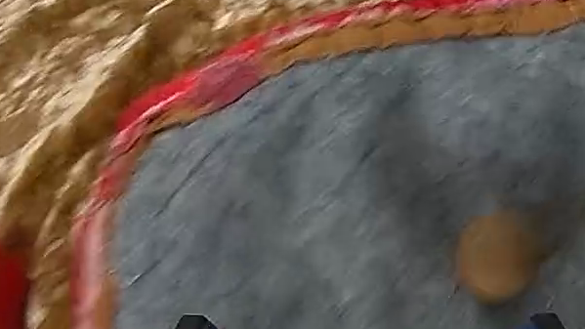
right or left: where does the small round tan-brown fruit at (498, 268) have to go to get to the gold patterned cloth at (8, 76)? left
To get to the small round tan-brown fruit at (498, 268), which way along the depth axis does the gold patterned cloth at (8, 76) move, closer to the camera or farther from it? closer
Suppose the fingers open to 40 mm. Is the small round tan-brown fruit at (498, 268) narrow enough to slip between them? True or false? true
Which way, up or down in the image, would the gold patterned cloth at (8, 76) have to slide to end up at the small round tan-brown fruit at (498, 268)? down
